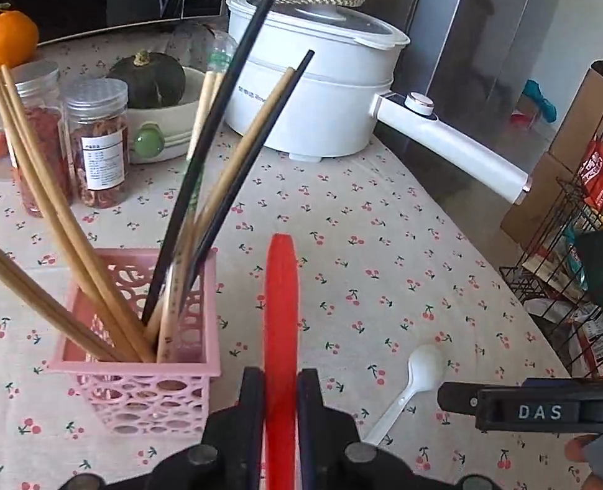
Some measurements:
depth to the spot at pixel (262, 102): 42 centimeters
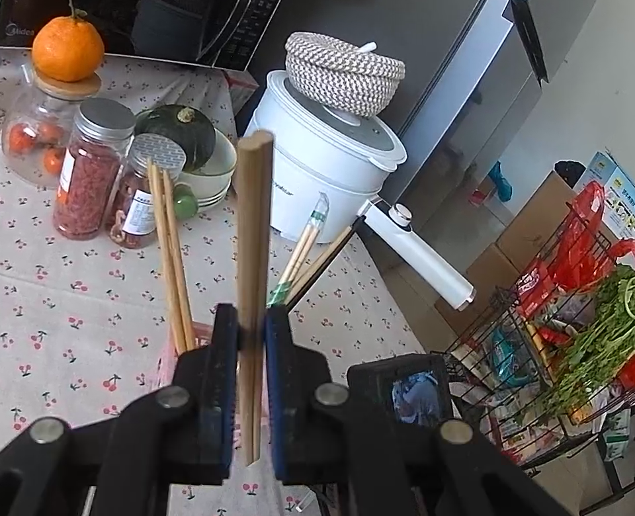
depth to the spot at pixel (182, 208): 42 centimeters
